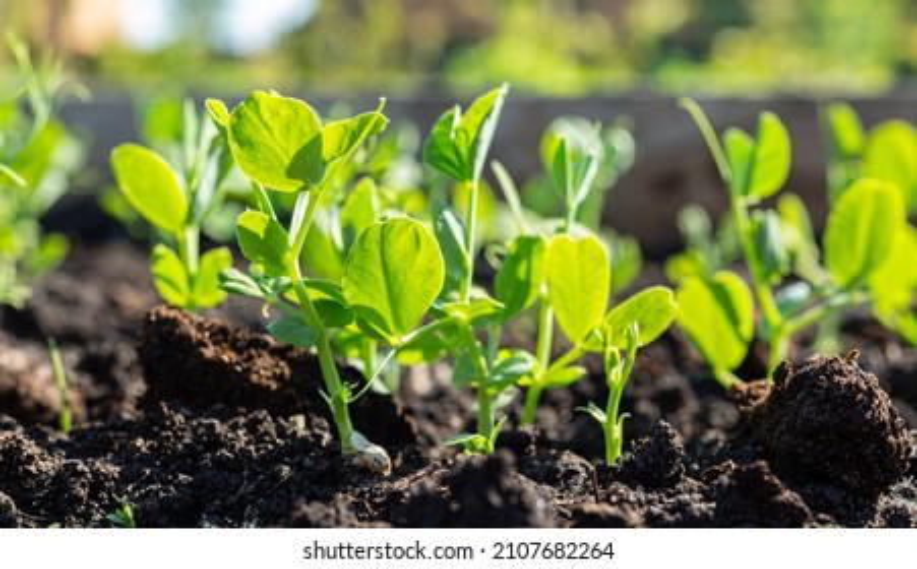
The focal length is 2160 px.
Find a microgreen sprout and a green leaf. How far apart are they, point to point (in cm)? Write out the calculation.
Microgreen sprout: at (277, 246), depth ~ 49.1 cm
Green leaf: at (393, 277), depth ~ 49.2 cm
Difference in the image plane ~ 2.7 cm
Depth difference = 49.2 - 49.1 = 0.1 cm
Distance = sqrt(difference in the image plane**2 + depth difference**2) = sqrt(2.7**2 + 0.1**2) = 2.7 cm
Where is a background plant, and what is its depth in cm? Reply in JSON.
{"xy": [179, 210], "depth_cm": 57.5}
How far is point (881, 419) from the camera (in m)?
0.495
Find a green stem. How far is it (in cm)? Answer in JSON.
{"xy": [324, 358], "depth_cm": 51.0}
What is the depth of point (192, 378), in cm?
56.0
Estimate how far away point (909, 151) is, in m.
0.738
